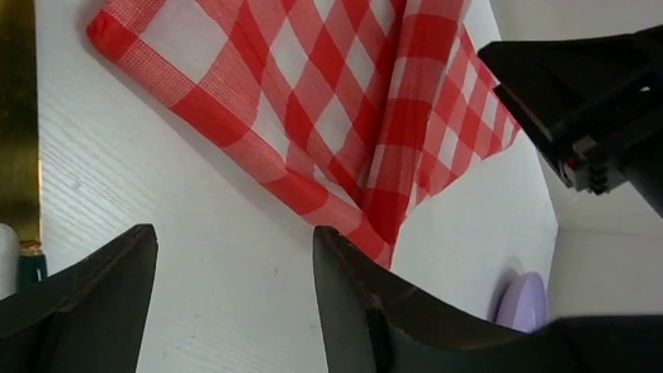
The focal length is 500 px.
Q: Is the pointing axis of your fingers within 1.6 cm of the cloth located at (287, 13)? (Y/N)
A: N
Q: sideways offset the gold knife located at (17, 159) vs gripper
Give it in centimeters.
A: 8.2 to the left
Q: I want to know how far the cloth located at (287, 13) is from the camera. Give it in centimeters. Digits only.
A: 26.6
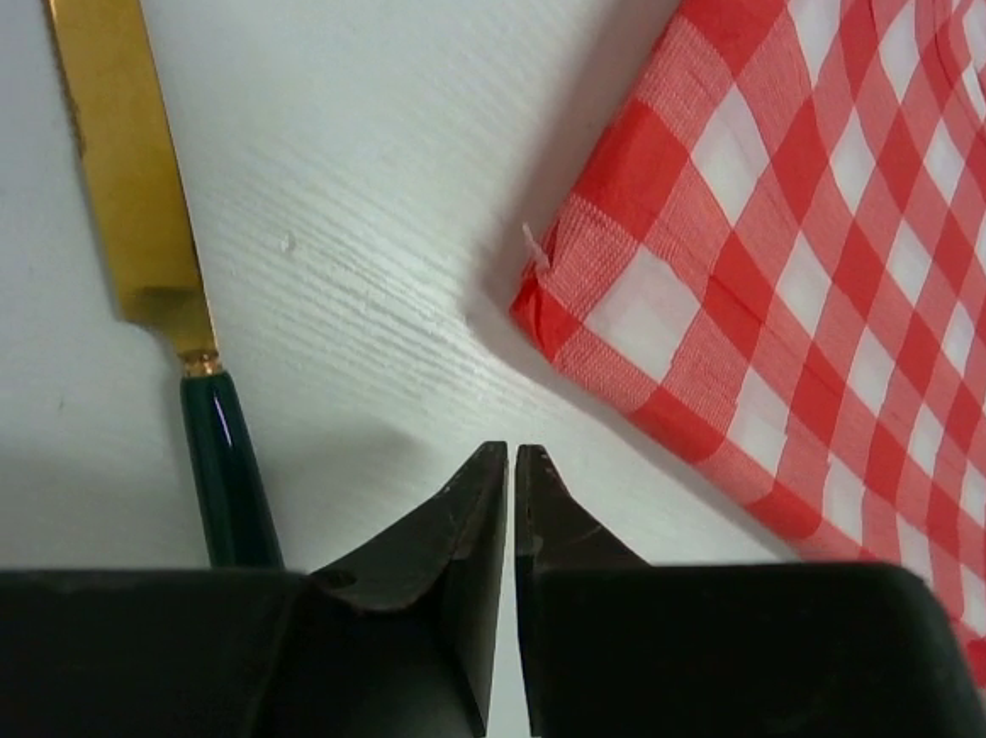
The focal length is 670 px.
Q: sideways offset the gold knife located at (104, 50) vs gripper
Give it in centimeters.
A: 7.3 to the left
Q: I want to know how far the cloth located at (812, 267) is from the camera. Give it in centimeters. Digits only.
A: 22.9
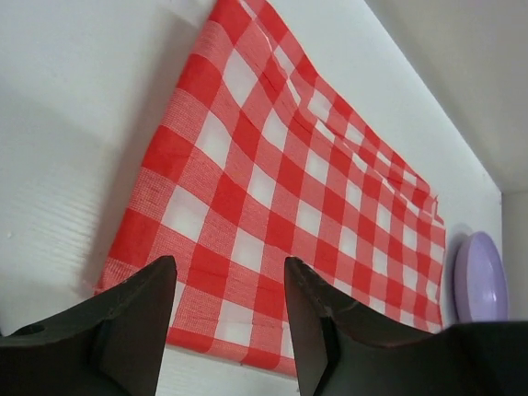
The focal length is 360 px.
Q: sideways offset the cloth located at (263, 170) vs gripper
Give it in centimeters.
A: 1.8 to the right
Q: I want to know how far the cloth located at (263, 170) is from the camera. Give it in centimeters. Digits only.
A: 29.3
